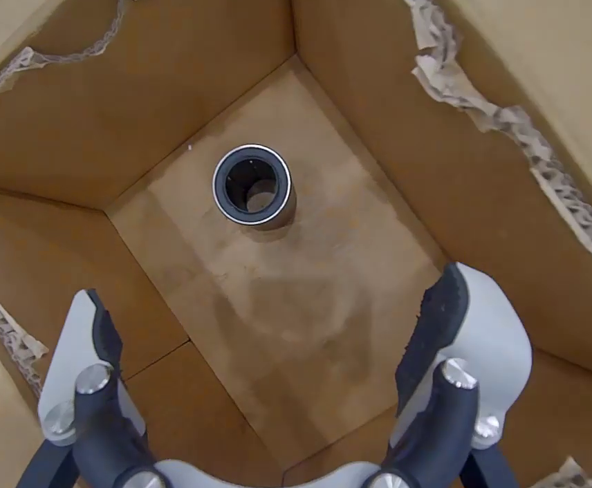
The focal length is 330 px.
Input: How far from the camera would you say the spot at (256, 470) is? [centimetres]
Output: Its depth is about 23.3 centimetres.
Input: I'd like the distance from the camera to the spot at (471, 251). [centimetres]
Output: Roughly 22.3 centimetres.
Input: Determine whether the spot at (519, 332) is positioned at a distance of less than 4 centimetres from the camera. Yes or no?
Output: No.
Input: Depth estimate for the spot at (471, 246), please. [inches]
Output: The camera is 8.6 inches from the spot at (471, 246).
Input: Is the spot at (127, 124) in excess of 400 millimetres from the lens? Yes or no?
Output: No.
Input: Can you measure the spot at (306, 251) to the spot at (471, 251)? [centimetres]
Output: I'd say 12.2 centimetres.
